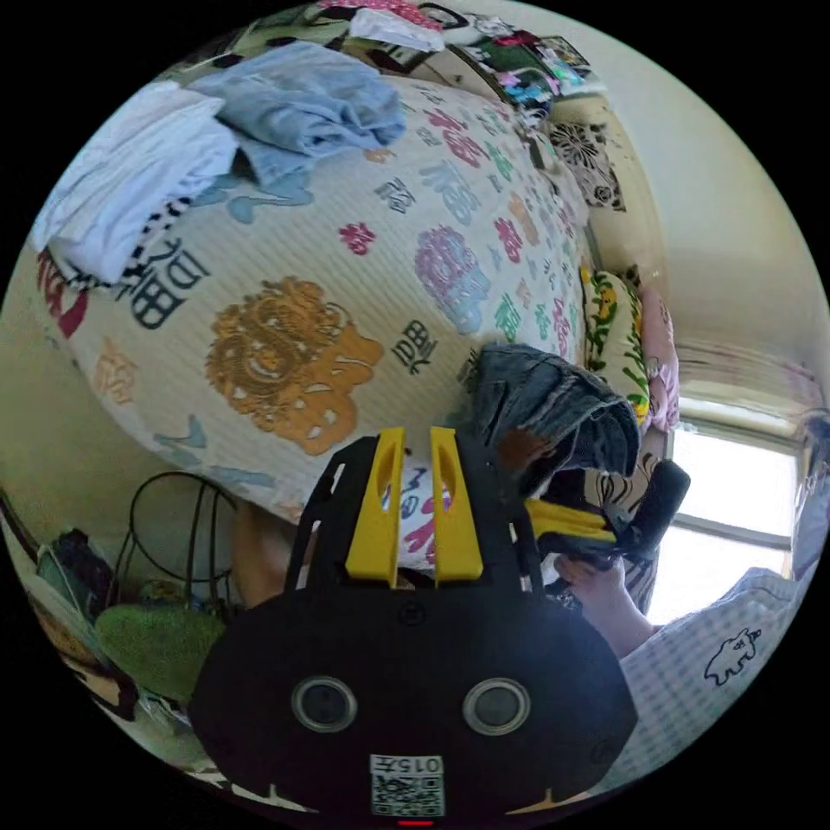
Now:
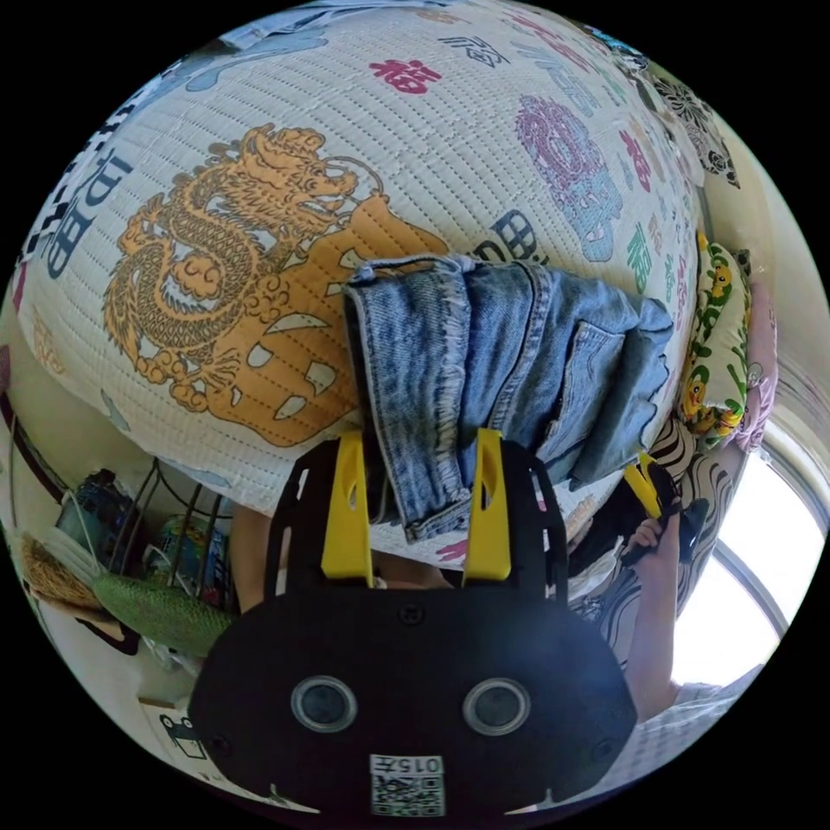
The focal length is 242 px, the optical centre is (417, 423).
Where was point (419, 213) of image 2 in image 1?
[369, 333]
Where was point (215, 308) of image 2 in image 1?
[278, 377]
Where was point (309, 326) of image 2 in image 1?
[324, 390]
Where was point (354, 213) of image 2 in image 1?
[340, 335]
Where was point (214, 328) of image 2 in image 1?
[278, 387]
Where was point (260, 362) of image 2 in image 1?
[300, 407]
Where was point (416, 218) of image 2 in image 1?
[368, 335]
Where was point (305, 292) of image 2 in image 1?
[321, 372]
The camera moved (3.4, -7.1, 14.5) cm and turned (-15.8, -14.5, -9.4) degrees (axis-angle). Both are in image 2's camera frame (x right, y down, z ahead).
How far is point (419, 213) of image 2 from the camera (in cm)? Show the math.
Match in image 1: (369, 333)
Lens distortion: too large to triangulate
Depth ≈ 11.7 cm
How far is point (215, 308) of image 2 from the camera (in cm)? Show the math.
Match in image 1: (278, 377)
Lens distortion: too large to triangulate
Depth ≈ 9.3 cm
